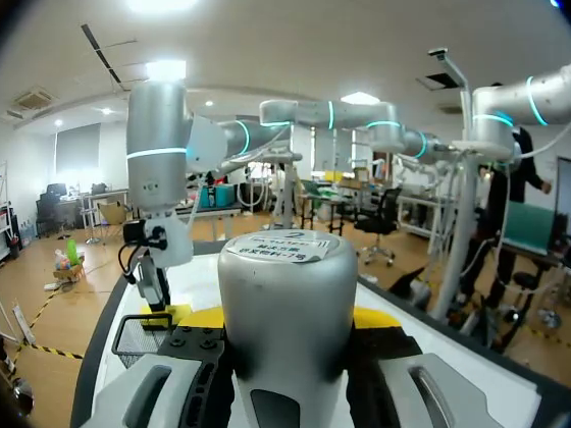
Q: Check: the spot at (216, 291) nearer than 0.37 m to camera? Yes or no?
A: No
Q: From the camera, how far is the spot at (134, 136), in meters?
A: Around 0.23 m
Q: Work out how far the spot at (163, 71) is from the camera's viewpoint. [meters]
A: Around 2.28 m
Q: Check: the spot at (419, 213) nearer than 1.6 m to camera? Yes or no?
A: No
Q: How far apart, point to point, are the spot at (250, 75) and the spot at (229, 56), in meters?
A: Around 0.75 m
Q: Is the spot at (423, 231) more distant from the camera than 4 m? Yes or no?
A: No
